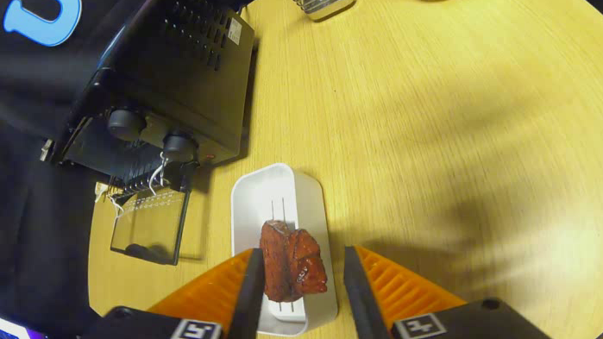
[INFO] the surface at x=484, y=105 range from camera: 185 millimeters
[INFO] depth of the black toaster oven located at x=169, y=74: 242 millimeters
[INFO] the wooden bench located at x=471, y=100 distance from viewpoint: 192 millimeters
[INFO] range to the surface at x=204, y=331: 68 millimeters
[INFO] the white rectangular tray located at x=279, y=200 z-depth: 261 millimeters
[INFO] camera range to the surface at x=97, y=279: 534 millimeters
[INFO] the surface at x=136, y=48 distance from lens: 210 millimeters
